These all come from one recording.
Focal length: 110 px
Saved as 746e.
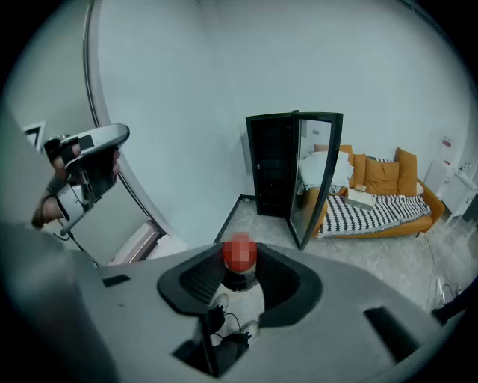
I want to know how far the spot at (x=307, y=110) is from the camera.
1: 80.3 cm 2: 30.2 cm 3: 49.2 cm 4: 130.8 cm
1

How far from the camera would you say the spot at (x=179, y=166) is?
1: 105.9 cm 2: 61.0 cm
2

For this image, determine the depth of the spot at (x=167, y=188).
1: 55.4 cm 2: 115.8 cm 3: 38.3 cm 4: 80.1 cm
1

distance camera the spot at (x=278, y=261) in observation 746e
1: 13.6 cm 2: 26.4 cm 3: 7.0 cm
3

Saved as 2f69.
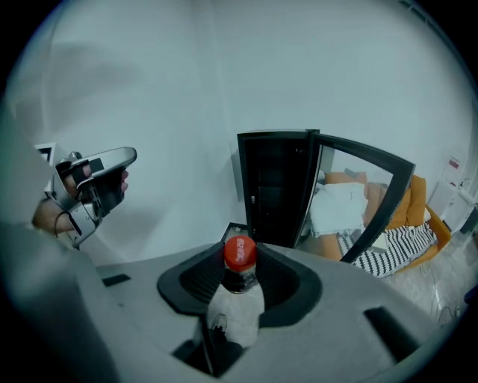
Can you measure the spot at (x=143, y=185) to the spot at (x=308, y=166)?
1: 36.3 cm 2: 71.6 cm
2

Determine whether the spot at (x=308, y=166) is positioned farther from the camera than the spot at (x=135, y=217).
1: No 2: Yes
2

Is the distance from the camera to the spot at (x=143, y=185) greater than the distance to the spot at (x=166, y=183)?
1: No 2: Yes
1

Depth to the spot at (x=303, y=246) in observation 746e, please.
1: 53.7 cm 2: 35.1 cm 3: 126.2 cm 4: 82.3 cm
4

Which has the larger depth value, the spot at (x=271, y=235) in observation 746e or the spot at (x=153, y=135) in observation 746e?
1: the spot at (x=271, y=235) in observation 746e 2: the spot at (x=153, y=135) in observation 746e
1

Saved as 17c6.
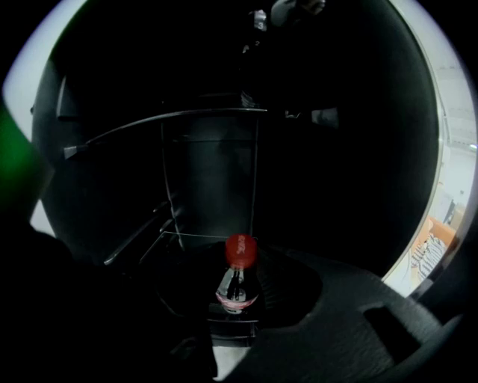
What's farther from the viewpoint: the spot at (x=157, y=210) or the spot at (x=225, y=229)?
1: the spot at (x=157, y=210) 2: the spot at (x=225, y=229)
2

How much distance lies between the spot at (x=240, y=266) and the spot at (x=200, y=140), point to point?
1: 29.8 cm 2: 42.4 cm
1

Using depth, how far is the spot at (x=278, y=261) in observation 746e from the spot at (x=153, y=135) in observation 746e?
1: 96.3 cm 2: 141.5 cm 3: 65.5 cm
3

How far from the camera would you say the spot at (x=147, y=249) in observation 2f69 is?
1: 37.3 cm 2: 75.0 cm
1

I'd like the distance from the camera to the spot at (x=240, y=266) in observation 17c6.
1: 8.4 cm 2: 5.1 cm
1

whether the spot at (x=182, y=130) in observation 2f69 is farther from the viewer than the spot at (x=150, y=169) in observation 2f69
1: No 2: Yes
2

